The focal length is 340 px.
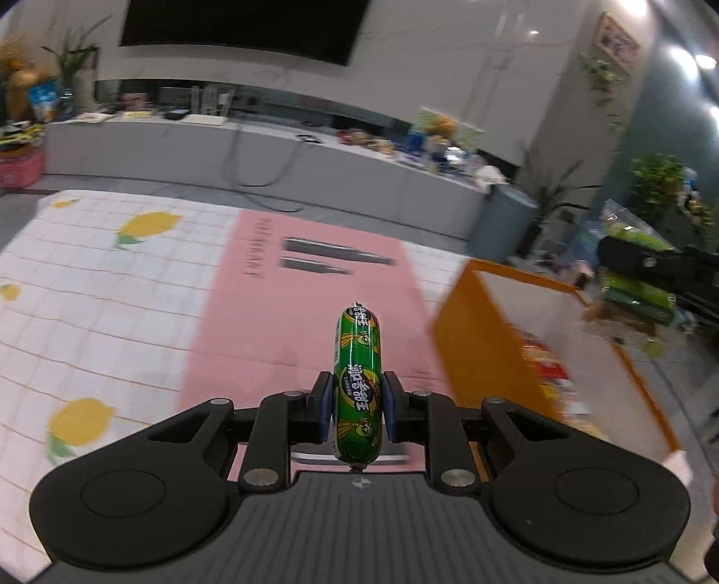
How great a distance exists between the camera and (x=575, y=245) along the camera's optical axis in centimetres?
206.5

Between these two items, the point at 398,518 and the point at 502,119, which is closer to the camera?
the point at 398,518

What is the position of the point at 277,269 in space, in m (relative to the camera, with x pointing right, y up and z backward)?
(-0.112, 0.042, -0.434)

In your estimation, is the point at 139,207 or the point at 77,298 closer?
the point at 77,298

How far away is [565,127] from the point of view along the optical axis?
1612mm

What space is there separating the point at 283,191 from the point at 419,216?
68.4 cm

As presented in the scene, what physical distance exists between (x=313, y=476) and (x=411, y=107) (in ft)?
5.94

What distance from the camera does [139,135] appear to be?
3.776ft

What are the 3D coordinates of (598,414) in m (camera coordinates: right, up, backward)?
(0.314, -0.151, -0.348)

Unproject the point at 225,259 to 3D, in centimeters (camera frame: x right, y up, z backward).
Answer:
(-18.0, 5.5, -41.6)

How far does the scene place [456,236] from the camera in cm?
176.4

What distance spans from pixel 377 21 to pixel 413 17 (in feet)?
0.60

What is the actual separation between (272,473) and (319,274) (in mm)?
402

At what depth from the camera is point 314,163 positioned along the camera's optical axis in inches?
55.51

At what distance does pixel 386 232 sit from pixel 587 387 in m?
1.29

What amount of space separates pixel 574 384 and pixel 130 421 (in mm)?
529

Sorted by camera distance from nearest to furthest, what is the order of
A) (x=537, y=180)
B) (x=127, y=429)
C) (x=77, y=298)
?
(x=127, y=429)
(x=77, y=298)
(x=537, y=180)

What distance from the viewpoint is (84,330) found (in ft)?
0.85

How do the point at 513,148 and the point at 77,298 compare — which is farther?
the point at 513,148

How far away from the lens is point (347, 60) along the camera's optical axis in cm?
124.4

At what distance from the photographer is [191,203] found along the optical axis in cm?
49.9

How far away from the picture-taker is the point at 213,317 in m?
0.34

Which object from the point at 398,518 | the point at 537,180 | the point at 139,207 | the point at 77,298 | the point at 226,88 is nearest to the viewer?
the point at 398,518
